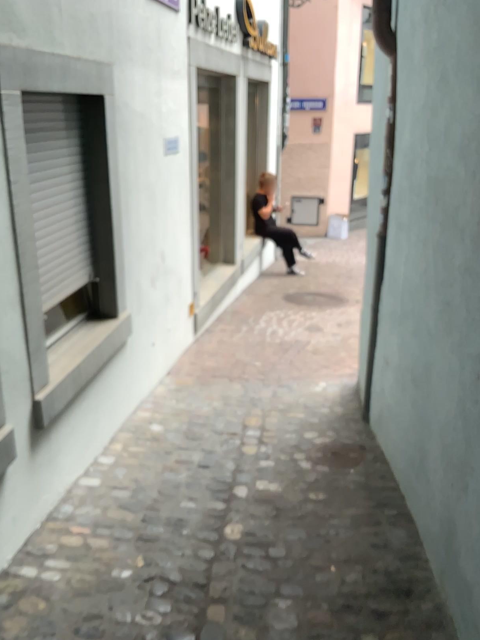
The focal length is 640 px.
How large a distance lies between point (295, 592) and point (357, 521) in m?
0.56

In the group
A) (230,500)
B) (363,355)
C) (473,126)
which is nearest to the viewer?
(473,126)

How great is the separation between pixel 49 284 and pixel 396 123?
177cm

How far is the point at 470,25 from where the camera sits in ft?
6.33

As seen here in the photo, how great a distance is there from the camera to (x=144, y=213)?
13.3 feet

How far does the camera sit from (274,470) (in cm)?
323

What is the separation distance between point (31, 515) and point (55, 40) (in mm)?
1965

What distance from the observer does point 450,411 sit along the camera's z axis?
2.18 m

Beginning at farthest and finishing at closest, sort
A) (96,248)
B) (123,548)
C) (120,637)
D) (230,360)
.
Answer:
(230,360) > (96,248) > (123,548) > (120,637)

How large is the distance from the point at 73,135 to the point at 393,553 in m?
2.39

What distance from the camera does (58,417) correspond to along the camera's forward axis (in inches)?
112

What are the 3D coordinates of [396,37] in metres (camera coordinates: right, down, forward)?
(0.70, -1.26, 2.88)

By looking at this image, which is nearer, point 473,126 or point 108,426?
point 473,126

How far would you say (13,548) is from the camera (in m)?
2.46

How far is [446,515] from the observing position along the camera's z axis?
2151 millimetres

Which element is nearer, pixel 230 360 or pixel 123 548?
pixel 123 548

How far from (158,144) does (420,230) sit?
7.56ft

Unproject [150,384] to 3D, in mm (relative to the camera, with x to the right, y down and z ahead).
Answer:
(-610, 441, 4309)

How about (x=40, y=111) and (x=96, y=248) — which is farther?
(x=96, y=248)

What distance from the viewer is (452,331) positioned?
7.12ft

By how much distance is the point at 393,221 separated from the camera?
312 cm

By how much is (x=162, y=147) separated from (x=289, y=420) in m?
2.05

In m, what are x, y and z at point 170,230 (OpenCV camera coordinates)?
(-0.51, -0.66, 4.73)
